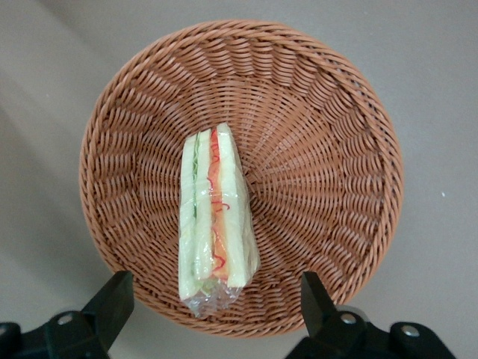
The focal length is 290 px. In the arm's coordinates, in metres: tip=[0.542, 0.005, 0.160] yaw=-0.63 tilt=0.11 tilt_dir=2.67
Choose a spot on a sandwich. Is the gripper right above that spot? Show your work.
Sandwich: pixel (213, 217)
Going straight down, the gripper lands at: (231, 243)
Gap right in the picture: about -0.015 m
Gap up in the picture: about 0.016 m
Picture right, in the arm's axes = (cos(yaw), sin(yaw)) = (cos(-0.63), sin(-0.63)) = (0.808, -0.589)
Picture up, in the arm's axes = (-sin(yaw), cos(yaw)) = (0.589, 0.808)
Move = gap right * picture right + gap up * picture up = -0.015 * (0.808, -0.589) + 0.016 * (0.589, 0.808) = (-0.003, 0.022) m
Target = tip + move = (0.542, 0.005) + (-0.003, 0.022) = (0.539, 0.027) m
Distance to move = sqrt((-0.003)^2 + 0.022^2) = 0.022 m
Lined up (within 0.02 m)? 0.022 >= 0.02, so no
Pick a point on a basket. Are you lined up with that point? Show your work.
Basket: pixel (328, 149)
Going straight down, the gripper lands at: (231, 243)
Gap right in the picture: about 0.084 m
Gap up in the picture: about 0.061 m
Picture right, in the arm's axes = (cos(yaw), sin(yaw)) = (cos(-0.63), sin(-0.63)) = (0.808, -0.589)
Picture up, in the arm's axes = (-sin(yaw), cos(yaw)) = (0.589, 0.808)
Move = gap right * picture right + gap up * picture up = 0.084 * (0.808, -0.589) + 0.061 * (0.589, 0.808) = (0.104, 0.000) m
Target = tip + move = (0.542, 0.005) + (0.104, 0.000) = (0.646, 0.005) m
Distance to move = sqrt(0.104^2 + 0.000^2) = 0.104 m
Lined up (within 0.02 m)? 0.104 >= 0.02, so no
